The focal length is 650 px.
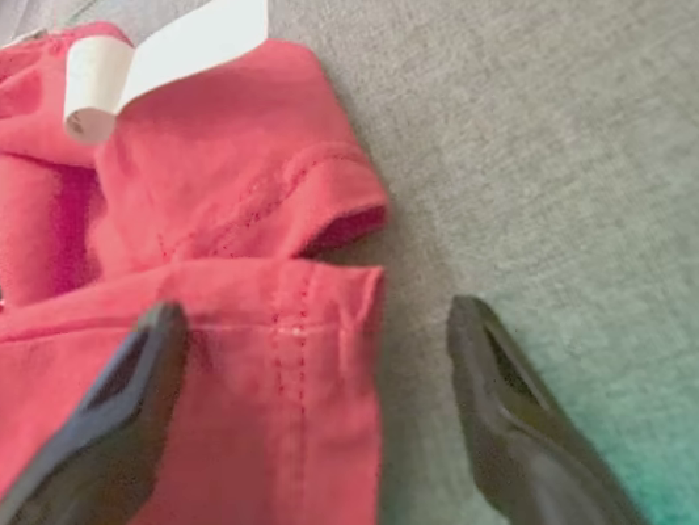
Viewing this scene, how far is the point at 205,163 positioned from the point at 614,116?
0.070 meters

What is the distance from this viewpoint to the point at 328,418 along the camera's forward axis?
0.303ft

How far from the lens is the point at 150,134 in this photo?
4.78 inches

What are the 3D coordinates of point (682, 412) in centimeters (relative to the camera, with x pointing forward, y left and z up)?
(8.4, -4.2, -1.9)

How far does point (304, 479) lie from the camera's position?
9.2 cm

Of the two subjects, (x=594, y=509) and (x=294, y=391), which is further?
(x=294, y=391)

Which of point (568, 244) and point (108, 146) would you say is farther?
point (108, 146)

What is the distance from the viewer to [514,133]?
116 millimetres

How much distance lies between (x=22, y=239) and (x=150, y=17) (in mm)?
128

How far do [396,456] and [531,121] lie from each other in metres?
0.062

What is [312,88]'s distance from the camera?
0.134 m

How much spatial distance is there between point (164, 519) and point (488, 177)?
0.076 metres

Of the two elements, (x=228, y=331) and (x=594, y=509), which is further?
(x=228, y=331)

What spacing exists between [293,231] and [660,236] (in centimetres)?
5.6

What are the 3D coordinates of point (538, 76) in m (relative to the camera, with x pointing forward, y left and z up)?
(0.119, -0.034, 0.033)

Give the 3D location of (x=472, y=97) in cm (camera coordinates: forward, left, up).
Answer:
(12.5, -2.3, 3.1)

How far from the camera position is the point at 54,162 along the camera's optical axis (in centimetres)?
16.3

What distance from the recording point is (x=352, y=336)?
0.094 meters

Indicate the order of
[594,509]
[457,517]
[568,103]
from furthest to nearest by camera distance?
[568,103], [457,517], [594,509]

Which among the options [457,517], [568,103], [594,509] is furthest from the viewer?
[568,103]

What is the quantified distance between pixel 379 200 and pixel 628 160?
0.039 m

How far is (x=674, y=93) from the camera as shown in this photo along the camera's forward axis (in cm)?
10.3

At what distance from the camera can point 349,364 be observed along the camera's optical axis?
93mm
